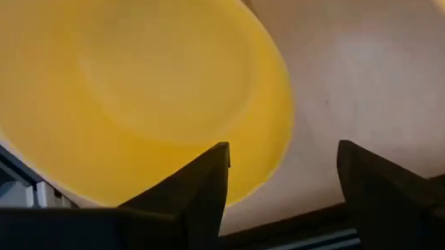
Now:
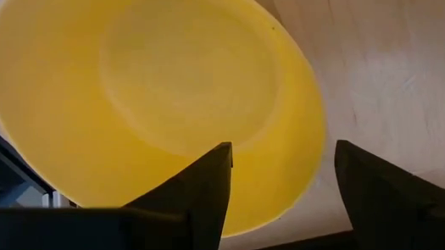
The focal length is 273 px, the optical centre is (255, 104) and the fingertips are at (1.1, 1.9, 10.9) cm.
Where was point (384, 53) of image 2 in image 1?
[346, 38]
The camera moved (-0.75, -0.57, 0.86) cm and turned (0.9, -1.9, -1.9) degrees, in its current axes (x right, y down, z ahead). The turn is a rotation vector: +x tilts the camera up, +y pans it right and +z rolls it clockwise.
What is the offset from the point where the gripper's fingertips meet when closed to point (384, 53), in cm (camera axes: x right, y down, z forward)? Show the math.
In image 1: (346, 38)
Lens distortion: small
With the camera's turn undone = (346, 38) rotated by (-0.9, 1.9, 1.9) degrees = (358, 45)
Disparity in x = 358 - 384 = -26 px
Pixels from centre = 358 - 255 = 103 px
Depth = (focal length * move right - pixels from centre * move ahead) / disparity = (273 * (-0.75) - 103 * 0.86) / (-26) = (-204.75 - 88.58) / (-26) = -293.33 / (-26) = 11.3 cm
Right of the camera = (x - centre x) * depth / focal length = (384 - 255) * 11.3 / 273 = 5.3 cm
Down from the camera = (y - centre y) * depth / focal length = (53 - 104) * 11.3 / 273 = -2.1 cm
From the fingertips = (right, down, depth) - fingertips = (5.3, -2.1, 11.3) - (1.1, 1.9, 10.9) = (4.2, -4.0, 0.4) cm
Would closing now pinch that exact spot? no
